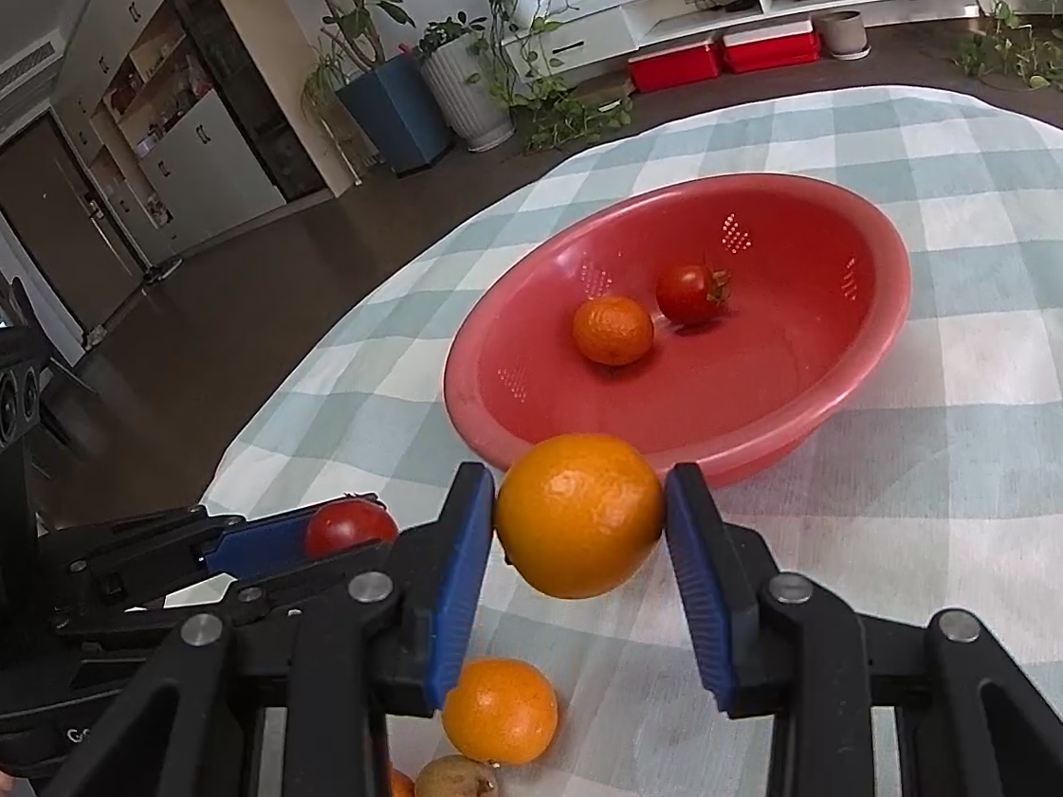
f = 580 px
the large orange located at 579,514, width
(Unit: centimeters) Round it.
approx. 4 cm
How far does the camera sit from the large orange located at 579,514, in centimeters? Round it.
approx. 11 cm
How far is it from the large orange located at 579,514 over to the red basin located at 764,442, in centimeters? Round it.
approx. 7 cm
